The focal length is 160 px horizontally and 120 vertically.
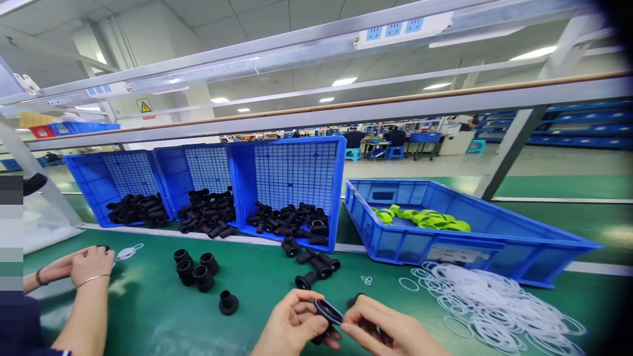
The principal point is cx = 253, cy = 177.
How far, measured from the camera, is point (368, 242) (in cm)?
51.6

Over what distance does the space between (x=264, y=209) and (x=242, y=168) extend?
0.911 feet

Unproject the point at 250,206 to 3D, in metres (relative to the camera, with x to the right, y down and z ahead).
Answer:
(-0.012, 0.171, 0.689)

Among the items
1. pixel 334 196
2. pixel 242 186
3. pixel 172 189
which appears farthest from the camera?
pixel 172 189

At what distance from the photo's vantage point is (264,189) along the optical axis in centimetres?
71.1

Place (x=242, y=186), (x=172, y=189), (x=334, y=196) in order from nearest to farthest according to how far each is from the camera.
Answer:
(x=334, y=196) → (x=242, y=186) → (x=172, y=189)

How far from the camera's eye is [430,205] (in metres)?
0.739

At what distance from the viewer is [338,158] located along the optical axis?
0.400m

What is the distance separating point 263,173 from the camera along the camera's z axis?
684mm

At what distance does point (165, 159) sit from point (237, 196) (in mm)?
405

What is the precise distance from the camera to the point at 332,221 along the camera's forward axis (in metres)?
0.463

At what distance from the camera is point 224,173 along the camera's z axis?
2.574ft

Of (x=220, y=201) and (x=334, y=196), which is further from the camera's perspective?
(x=220, y=201)

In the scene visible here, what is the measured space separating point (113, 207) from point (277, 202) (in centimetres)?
83.5

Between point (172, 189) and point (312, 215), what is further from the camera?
point (172, 189)

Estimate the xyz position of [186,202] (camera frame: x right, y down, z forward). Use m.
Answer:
(-0.356, 0.175, 0.832)

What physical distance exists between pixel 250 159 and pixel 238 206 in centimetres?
24.5

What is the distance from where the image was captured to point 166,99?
182.5cm

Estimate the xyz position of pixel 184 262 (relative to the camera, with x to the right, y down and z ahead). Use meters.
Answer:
(-0.194, 0.317, 0.439)

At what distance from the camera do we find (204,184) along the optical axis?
0.851m

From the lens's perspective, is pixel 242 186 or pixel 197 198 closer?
pixel 242 186

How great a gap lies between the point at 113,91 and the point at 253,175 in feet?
2.297

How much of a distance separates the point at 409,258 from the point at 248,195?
0.553 meters
